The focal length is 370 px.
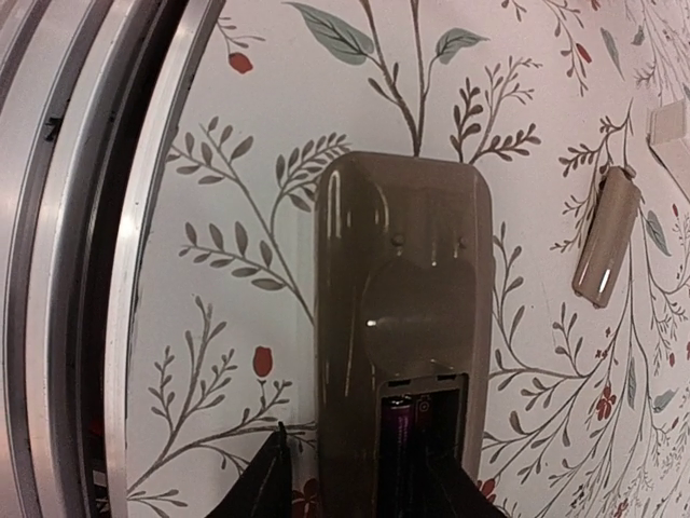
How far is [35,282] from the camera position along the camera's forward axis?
0.081m

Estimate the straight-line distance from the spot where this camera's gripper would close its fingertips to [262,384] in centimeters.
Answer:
3.0

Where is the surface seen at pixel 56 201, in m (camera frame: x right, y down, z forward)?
(-0.084, -0.016, 0.083)

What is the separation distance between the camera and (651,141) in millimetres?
142

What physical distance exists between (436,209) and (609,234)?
0.300ft

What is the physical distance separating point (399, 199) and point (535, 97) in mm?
88

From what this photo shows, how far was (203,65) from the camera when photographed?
9.5cm

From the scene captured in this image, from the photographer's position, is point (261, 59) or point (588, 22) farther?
point (588, 22)

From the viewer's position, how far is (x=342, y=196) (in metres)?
0.084

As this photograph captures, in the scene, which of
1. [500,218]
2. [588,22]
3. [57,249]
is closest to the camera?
[57,249]

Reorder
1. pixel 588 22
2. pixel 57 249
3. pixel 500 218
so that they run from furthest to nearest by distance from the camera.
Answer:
1. pixel 588 22
2. pixel 500 218
3. pixel 57 249

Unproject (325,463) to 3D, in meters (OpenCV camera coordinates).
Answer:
(-0.005, 0.052, 0.083)

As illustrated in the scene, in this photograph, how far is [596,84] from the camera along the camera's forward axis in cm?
13.4

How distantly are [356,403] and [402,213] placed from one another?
0.045 m

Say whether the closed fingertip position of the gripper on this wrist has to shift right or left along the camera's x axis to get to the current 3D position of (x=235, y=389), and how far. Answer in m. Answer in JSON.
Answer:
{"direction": "left", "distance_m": 0.032}

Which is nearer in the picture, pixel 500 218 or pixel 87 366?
pixel 87 366

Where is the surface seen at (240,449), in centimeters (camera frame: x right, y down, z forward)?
(-3.0, 5.6, 9.3)

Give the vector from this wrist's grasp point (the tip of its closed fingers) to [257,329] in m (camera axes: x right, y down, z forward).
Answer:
(-0.025, -0.033, 0.003)

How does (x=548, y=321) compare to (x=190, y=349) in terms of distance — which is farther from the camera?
(x=548, y=321)

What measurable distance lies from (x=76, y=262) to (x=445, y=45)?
0.463 feet

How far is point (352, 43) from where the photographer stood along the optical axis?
0.347 feet

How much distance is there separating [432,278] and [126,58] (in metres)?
0.113

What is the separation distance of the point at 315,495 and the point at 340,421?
0.039 m

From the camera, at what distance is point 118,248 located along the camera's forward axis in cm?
9.0

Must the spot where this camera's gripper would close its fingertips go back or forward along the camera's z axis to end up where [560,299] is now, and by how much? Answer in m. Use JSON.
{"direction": "forward", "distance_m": 0.027}

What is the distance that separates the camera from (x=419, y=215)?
0.084 m

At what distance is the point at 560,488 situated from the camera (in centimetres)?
12.0
